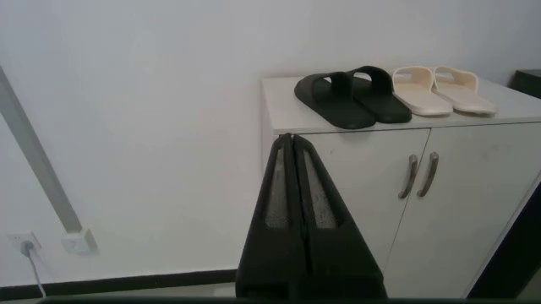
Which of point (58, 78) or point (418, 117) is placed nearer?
point (418, 117)

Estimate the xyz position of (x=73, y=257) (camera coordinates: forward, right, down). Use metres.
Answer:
(0.754, -0.536, 0.282)

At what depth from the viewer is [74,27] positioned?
1.609ft

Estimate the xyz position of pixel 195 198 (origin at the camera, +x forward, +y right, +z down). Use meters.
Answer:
(0.697, -0.183, 0.109)

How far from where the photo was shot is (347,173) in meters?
0.404

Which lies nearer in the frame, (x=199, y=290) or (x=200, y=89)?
(x=200, y=89)

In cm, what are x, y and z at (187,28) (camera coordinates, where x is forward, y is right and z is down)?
(51.0, -15.0, -23.7)

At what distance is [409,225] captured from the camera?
48.3 centimetres

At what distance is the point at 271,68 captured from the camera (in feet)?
1.840

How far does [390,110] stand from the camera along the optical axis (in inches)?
14.92

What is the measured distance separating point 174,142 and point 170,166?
0.216ft

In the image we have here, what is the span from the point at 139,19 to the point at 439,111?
520 mm

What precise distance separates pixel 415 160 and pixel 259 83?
32.9cm

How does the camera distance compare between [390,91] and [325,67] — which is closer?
[390,91]

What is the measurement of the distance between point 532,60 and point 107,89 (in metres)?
0.939

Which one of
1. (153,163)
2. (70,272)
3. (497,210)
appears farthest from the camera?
(70,272)

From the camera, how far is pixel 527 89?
0.588 m

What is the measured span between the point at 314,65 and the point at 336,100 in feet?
0.626

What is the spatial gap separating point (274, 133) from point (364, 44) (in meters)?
0.347

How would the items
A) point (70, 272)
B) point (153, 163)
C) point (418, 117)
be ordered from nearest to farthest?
point (418, 117) → point (153, 163) → point (70, 272)

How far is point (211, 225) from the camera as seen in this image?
74.8 centimetres

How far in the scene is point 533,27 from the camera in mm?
593

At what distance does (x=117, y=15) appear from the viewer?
48.9cm
